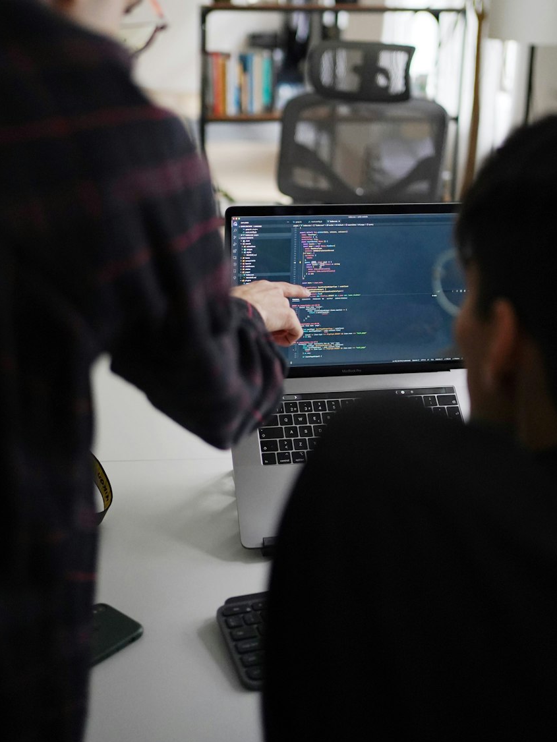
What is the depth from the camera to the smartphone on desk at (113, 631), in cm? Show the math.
Edges: (95, 603), (95, 666)
Real size across the line of sight ≈ 6.7 cm
Size in pixels = 666 - 603 = 63 px
Focal length ≈ 860 px
Depth = focal length * real size / size in pixels = 860 * 6.7 / 63 = 91.5 cm
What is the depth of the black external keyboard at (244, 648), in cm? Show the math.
Edges: (254, 593), (249, 691)
Real size across the line of sight ≈ 10.4 cm
Size in pixels = sqrt((254 - 249)^2 + (691 - 593)^2) = 98 px
Depth = focal length * real size / size in pixels = 860 * 10.4 / 98 = 91.3 cm
